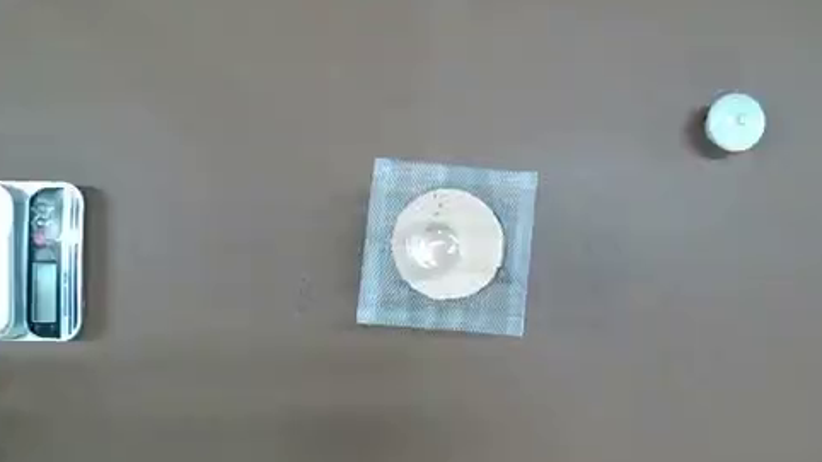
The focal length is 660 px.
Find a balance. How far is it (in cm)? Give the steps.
Position in the image: (0, 241)
Edge pixels: (1, 181), (1, 340)
Size in the image = 340 - 181 = 159 px
Real size ~ 14.5 cm
Distance = focal length * real size / size in the image = 660 * 14.5 / 159 = 60.2 cm
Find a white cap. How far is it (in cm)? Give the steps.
Position in the image: (735, 116)
Edge pixels: (706, 121), (764, 121)
Size in the image = 764 - 706 = 58 px
Real size ~ 5.2 cm
Distance = focal length * real size / size in the image = 660 * 5.2 / 58 = 59.2 cm
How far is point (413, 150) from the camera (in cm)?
62.8
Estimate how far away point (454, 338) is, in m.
0.626
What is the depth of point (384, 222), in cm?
50.1
